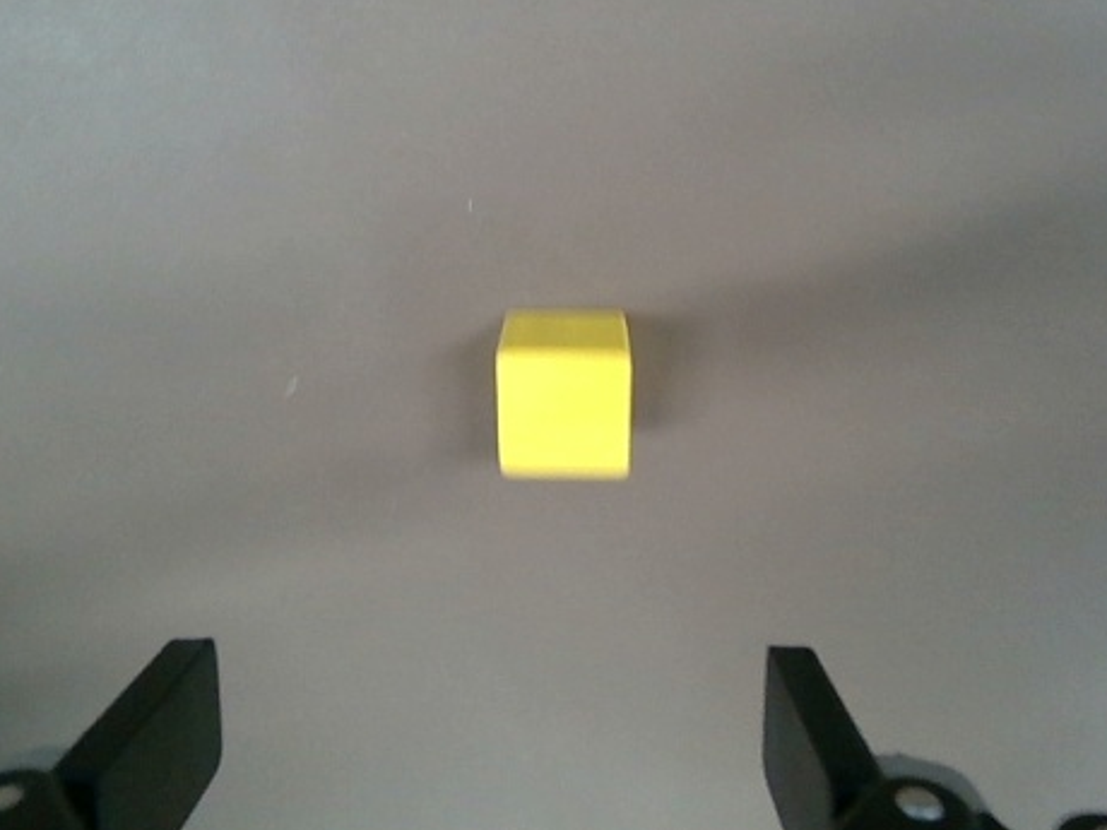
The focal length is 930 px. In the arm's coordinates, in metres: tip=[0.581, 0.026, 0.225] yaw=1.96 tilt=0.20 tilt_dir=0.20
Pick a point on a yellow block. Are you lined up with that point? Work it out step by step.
Yellow block: pixel (564, 362)
Going straight down, the gripper lands at: (551, 302)
Gap right in the image ≈ 0.006 m
Gap up in the image ≈ -0.011 m
Image right, in the arm's axes = (cos(yaw), sin(yaw)) = (cos(1.96), sin(1.96)) = (-0.379, 0.925)
Image up, in the arm's axes = (-sin(yaw), cos(yaw)) = (-0.925, -0.379)
Move = gap right × image right + gap up × image up = 0.006 × (-0.379, 0.925) + (-0.011) × (-0.925, -0.379) = (0.008, 0.010) m
Target = tip + move = (0.581, 0.026) + (0.008, 0.010) = (0.589, 0.036) m
Distance to move = √(0.008² + 0.010²) = 0.013 m
Lined up (within 0.02 m)? 0.013 < 0.02, so yes
